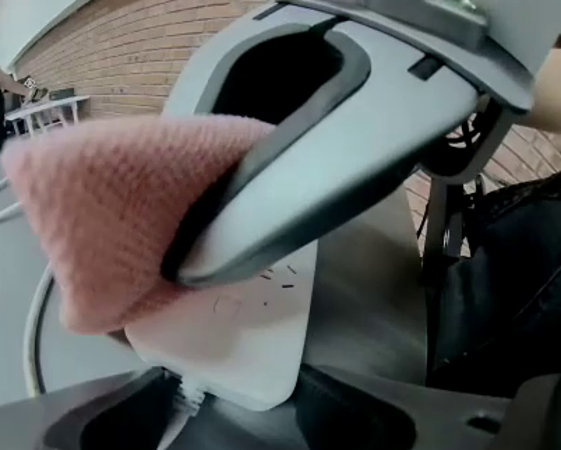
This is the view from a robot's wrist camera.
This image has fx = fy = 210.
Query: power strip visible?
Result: yes
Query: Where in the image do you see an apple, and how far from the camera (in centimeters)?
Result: apple not found
